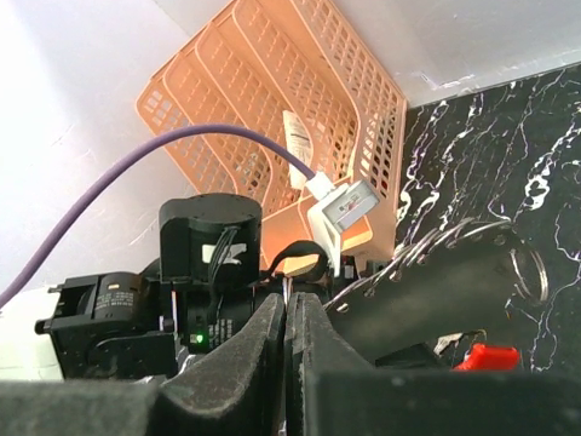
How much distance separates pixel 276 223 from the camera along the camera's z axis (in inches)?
24.59

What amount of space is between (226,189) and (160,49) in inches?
10.73

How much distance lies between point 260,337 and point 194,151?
0.745 meters

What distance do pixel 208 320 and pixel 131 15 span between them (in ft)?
2.245

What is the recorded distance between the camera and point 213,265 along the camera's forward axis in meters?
0.320

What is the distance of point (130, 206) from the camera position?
821mm

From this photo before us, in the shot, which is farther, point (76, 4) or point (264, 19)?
point (76, 4)

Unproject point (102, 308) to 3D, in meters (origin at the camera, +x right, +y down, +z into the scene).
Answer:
(-0.127, 0.061, 0.323)

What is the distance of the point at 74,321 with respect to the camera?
0.317m

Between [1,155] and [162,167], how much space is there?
0.790ft

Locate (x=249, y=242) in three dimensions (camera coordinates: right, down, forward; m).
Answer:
(-0.027, 0.017, 0.325)

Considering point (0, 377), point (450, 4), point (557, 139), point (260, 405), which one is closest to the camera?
point (260, 405)

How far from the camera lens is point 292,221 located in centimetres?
61.4

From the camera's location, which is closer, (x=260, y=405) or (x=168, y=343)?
(x=260, y=405)

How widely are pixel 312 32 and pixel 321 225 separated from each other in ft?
1.099

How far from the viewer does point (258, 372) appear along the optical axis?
8.4 centimetres

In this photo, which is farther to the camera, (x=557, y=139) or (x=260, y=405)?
(x=557, y=139)

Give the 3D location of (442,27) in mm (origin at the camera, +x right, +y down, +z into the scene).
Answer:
(196, -245, 618)

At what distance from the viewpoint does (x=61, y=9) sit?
0.776 meters

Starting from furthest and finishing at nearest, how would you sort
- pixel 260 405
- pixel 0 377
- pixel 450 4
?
pixel 450 4 > pixel 0 377 > pixel 260 405

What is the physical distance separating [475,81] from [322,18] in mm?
220

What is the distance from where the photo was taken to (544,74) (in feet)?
1.807

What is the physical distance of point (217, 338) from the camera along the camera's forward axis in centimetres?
33.4
